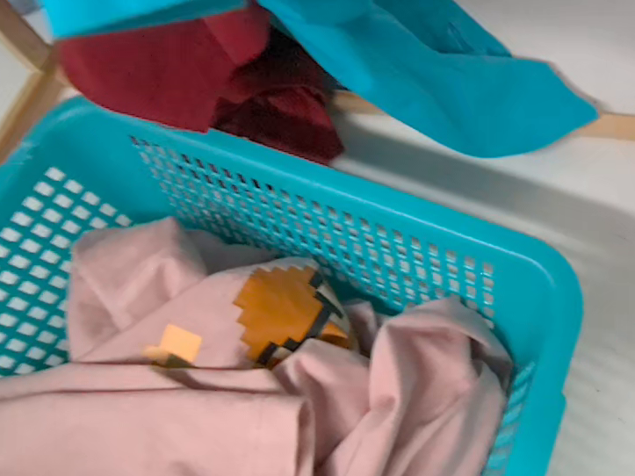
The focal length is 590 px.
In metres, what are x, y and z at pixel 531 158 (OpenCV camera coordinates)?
(0.157, -0.054, 0.408)

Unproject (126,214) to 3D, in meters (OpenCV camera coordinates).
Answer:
(-0.128, -0.016, 0.459)

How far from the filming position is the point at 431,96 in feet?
1.108

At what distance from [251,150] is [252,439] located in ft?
0.475

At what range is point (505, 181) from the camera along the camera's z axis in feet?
1.338

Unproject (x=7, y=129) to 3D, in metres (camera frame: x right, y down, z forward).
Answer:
(-0.246, -0.085, 0.559)

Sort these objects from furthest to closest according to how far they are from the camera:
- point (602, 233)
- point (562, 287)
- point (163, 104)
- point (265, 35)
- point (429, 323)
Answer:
1. point (602, 233)
2. point (163, 104)
3. point (429, 323)
4. point (265, 35)
5. point (562, 287)

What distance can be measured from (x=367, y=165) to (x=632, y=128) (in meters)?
0.196

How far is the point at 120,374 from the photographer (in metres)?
0.340

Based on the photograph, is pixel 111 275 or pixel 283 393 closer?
pixel 283 393

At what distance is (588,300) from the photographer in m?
0.353

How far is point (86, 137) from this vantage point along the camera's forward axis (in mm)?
420

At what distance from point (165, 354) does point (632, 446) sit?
0.265 meters

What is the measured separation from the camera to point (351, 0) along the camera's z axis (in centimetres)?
28.2

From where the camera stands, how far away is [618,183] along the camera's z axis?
1.238ft

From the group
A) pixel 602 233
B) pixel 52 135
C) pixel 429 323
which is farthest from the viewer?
pixel 52 135

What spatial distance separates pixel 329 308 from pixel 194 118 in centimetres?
12.3

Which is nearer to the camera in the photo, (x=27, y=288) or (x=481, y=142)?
(x=481, y=142)

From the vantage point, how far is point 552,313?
0.255m

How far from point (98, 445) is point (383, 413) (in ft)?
0.468

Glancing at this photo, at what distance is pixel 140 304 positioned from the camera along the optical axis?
1.178ft

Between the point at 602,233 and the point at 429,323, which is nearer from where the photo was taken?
the point at 429,323

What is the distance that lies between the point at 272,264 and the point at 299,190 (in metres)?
0.051
